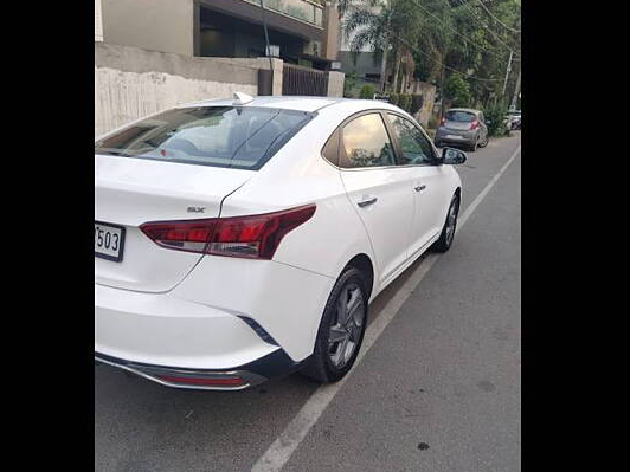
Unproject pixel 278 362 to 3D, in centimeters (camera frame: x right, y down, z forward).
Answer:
(-16, 57, 225)

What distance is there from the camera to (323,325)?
8.37 ft

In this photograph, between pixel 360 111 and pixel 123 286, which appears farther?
pixel 360 111

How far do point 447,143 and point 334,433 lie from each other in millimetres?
17444

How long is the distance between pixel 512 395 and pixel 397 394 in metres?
0.67

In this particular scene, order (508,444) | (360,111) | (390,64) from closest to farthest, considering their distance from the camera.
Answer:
1. (508,444)
2. (360,111)
3. (390,64)

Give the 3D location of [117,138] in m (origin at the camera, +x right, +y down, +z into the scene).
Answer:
(-1.19, -0.59, 3.03)

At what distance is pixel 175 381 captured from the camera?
2.11 m

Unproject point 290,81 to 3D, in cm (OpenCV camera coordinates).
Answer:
(-67, -426, 1388)

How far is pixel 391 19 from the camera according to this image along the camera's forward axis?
73.9ft

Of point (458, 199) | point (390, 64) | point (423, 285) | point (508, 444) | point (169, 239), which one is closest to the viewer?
point (169, 239)

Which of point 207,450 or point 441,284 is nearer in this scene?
point 207,450

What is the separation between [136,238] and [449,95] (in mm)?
31572

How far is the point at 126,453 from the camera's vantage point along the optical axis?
2.30m

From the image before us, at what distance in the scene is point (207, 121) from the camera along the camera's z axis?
3.05m

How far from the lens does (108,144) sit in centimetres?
293

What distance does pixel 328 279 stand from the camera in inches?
98.5

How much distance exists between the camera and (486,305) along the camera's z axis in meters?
4.22

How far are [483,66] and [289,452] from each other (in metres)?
37.2

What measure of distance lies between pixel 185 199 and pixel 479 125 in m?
18.6

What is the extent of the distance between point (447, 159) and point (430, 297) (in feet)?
4.07

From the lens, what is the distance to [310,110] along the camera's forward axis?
303 centimetres

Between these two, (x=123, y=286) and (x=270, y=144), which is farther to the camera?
(x=270, y=144)
